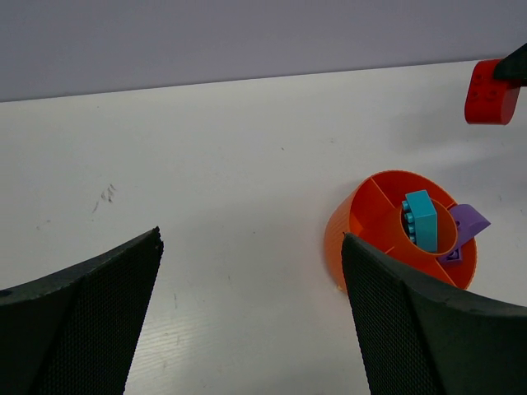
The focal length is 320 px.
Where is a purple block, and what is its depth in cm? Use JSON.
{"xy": [471, 222], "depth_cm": 32.5}
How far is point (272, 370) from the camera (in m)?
0.339
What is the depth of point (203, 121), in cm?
47.5
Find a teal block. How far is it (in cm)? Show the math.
Location: (417, 206)
Opposite edges: (416, 192), (426, 250)
Apparent size = sqrt((426 - 416)^2 + (250 - 192)^2) = 59 px
Actual size ≈ 5.8 cm
Depth = focal length * actual size / apparent size = 320 * 5.8 / 59 = 31.5 cm
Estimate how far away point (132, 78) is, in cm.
46.5
